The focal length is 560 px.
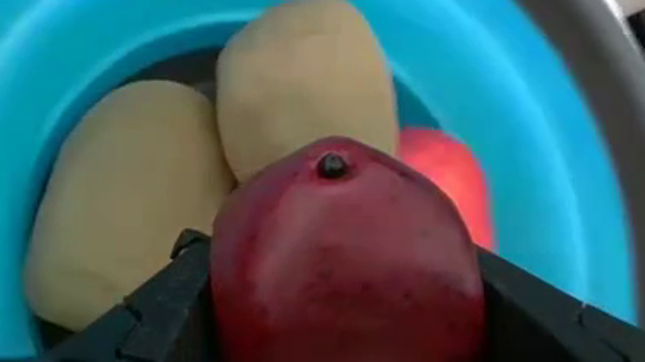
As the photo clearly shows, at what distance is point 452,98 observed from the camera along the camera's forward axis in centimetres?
18.1

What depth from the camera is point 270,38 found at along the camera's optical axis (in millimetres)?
141

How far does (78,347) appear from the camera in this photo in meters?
0.062

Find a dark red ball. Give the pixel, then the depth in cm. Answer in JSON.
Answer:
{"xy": [345, 297], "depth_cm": 7.7}

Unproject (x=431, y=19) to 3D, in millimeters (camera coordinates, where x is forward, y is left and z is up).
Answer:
(171, -33, 50)

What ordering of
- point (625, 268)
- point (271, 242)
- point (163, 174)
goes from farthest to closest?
point (625, 268) > point (163, 174) > point (271, 242)

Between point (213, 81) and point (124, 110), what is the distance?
0.118 ft

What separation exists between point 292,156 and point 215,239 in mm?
18

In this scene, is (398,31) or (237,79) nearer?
(237,79)

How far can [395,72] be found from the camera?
0.597 ft

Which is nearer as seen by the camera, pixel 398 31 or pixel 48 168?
pixel 48 168

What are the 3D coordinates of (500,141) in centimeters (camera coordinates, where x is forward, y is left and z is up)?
(18.0, -5.6, 1.3)

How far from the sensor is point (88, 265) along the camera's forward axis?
0.417ft

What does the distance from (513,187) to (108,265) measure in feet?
0.404

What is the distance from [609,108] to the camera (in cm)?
16.3

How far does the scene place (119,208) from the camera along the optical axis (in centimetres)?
13.0

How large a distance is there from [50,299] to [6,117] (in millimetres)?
44

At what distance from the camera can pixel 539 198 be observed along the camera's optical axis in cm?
17.6
